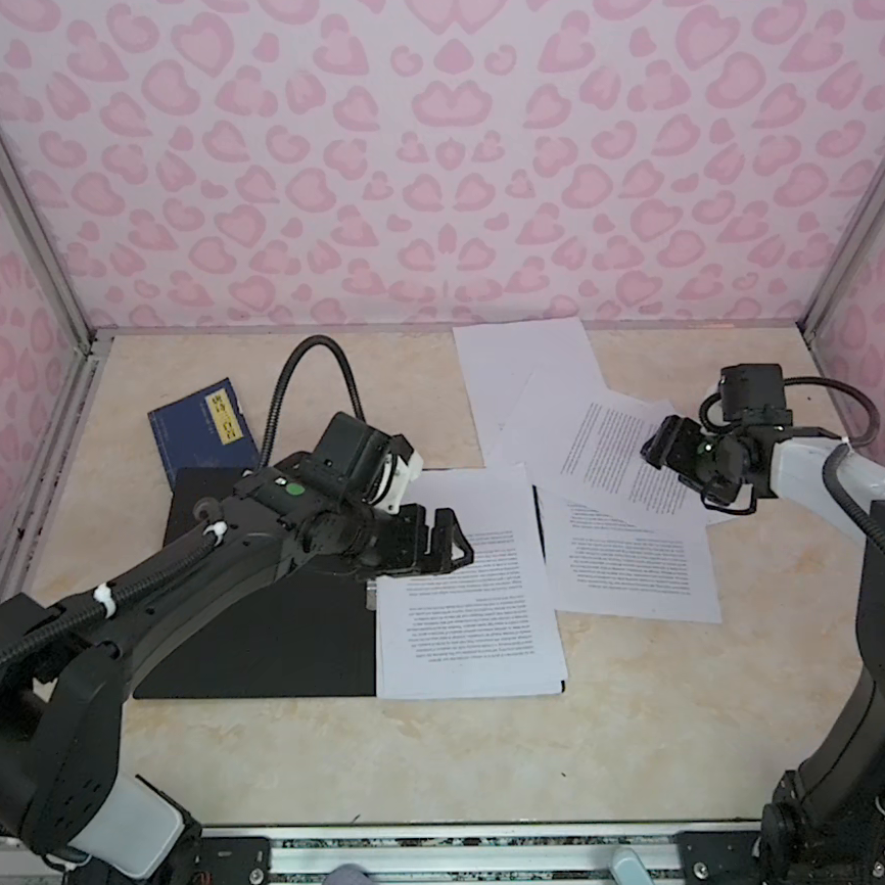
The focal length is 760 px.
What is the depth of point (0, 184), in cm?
101.9
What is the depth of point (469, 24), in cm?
91.5
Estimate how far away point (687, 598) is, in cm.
94.1
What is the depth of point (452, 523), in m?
0.76
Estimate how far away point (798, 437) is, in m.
0.71
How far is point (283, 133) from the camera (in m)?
1.01
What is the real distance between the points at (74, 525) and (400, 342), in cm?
54.2
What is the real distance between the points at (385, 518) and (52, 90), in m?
0.69
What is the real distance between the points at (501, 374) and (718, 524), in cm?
37.5
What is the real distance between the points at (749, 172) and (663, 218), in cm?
12.6
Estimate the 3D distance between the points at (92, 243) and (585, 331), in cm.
77.1
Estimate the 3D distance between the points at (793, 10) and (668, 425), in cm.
50.8
